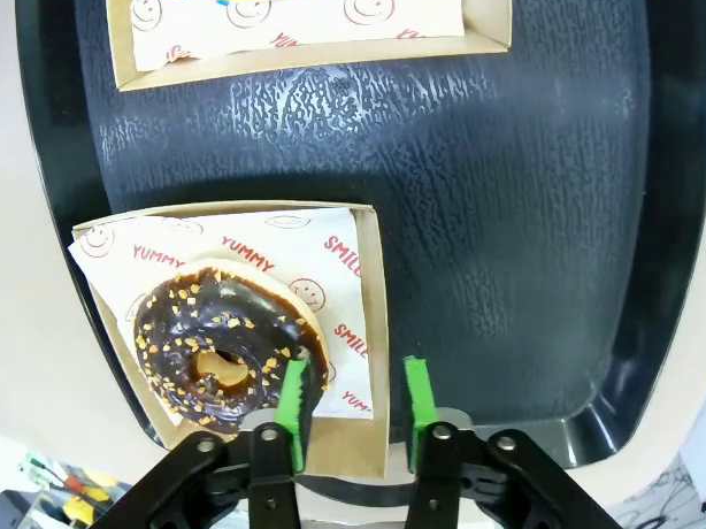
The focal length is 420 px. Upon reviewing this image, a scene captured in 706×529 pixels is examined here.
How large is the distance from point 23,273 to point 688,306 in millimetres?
403

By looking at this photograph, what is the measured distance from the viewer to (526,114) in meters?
0.14

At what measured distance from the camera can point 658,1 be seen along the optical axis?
4.25 inches

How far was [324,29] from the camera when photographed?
0.422 ft

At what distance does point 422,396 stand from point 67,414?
1.068 ft

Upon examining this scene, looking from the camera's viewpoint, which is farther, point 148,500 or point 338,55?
point 338,55

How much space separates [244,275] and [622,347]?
180 mm

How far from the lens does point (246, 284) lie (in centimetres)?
13.9

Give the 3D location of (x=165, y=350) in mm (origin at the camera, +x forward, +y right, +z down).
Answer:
(148, -73, 33)

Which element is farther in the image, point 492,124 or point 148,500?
point 492,124

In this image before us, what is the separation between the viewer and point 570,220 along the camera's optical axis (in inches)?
6.22

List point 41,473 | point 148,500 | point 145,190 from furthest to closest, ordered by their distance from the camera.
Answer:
point 41,473, point 145,190, point 148,500

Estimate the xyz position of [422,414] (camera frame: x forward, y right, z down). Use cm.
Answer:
(10.8, 1.9, 4.1)

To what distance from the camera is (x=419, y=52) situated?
0.11 meters

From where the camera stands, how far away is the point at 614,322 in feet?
0.58

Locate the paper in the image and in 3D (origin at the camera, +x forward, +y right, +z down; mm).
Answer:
(325, 274), at (143, -9, 3)

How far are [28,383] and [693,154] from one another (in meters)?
0.47

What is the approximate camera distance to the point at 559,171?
150 millimetres
